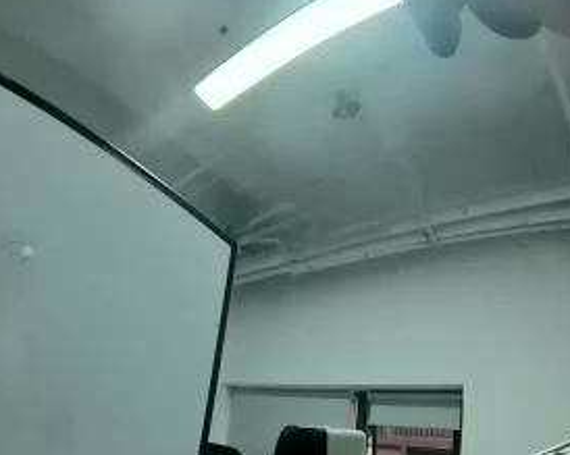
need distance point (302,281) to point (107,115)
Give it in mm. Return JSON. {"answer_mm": 2213}
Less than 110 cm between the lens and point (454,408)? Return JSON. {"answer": false}
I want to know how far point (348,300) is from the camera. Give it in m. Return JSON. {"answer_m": 2.697}
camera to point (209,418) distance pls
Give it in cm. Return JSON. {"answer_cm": 54.7}
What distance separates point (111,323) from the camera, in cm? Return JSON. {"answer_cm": 42.6}
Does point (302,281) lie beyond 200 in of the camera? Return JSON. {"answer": false}
